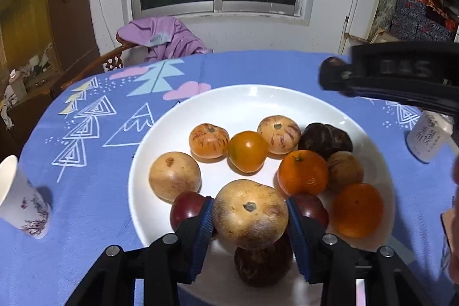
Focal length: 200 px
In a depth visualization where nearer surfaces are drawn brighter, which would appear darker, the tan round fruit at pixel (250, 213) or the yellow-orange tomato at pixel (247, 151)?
the yellow-orange tomato
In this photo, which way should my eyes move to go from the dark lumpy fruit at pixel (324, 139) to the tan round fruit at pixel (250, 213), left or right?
left
